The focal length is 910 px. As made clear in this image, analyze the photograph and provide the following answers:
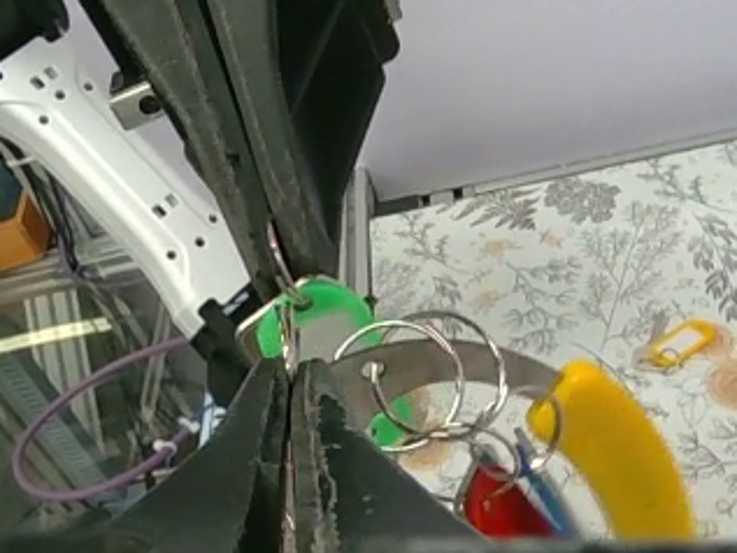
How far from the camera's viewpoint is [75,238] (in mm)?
878

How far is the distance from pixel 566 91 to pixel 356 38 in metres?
0.62

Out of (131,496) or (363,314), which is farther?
(131,496)

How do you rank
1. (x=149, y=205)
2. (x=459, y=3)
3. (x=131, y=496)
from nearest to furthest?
(x=149, y=205), (x=131, y=496), (x=459, y=3)

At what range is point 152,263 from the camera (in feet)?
1.70

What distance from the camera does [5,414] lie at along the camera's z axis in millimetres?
748

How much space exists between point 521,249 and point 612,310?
9.8 cm

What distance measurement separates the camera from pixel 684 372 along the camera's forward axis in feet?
1.98

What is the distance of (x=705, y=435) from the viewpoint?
0.56 metres

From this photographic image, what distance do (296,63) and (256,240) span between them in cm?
4.5

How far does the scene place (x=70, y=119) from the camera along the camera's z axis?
0.51 m

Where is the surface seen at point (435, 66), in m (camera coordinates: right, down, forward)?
(0.057, -0.181, 0.786)

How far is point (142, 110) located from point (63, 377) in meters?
0.58

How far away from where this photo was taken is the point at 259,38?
17.3 cm

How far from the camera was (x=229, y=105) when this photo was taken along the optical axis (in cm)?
17.5

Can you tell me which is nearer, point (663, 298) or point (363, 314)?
point (363, 314)

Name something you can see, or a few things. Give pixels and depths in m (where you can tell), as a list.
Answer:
- loose yellow tag (682, 345): 0.618 m
- rings (449, 379)
- green-tagged key (333, 321): 0.176 m

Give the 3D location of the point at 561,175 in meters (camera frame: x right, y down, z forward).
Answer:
(0.171, -0.091, 0.830)
